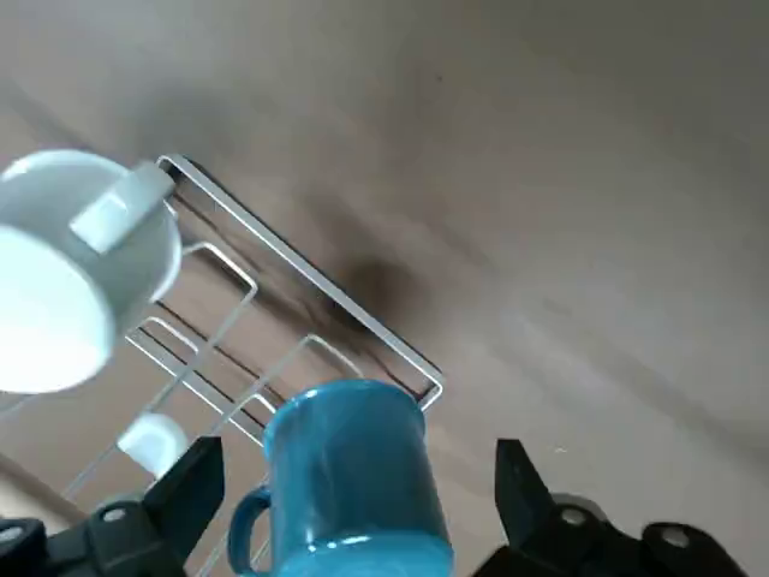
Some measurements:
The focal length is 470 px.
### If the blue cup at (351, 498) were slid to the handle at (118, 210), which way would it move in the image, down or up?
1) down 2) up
2)

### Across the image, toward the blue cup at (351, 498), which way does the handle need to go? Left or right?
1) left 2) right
2)

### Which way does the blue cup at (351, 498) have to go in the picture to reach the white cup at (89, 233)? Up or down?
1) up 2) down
1)

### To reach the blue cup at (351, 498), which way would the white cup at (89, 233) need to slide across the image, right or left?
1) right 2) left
1)

